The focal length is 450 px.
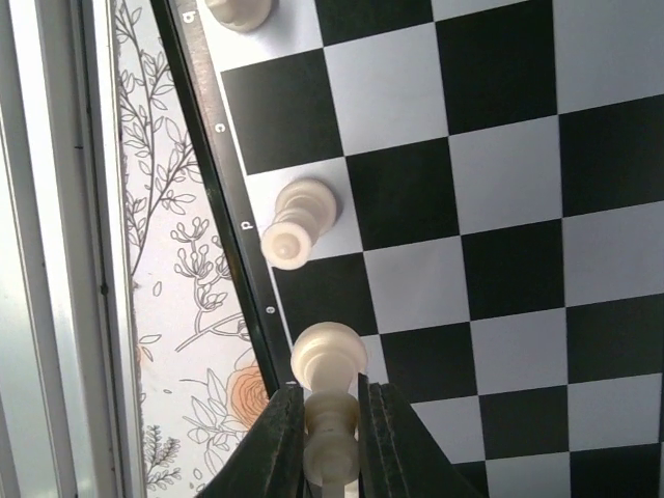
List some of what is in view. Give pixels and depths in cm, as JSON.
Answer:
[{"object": "board", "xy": [530, 208], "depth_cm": 13.9}]

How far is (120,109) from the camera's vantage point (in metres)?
0.155

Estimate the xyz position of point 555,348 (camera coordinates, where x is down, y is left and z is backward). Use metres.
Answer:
(0.035, -0.078, -0.155)

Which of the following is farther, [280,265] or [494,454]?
[494,454]

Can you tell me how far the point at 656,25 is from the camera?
120 mm

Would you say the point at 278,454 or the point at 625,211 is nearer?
the point at 278,454

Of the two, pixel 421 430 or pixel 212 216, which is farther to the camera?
pixel 212 216

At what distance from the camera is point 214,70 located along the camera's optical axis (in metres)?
0.132

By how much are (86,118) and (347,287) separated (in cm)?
11.4

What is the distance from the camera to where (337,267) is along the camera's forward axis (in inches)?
5.91

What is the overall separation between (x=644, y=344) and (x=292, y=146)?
0.449ft

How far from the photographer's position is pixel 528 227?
0.462ft

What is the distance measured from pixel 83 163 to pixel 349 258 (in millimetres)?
108

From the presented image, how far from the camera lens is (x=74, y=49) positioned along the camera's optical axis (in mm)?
152

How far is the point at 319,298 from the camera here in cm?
15.5

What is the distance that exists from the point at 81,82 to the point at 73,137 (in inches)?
0.79

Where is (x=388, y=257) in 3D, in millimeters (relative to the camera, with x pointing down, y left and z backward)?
(3, -19, -148)

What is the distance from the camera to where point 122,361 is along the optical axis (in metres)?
0.193
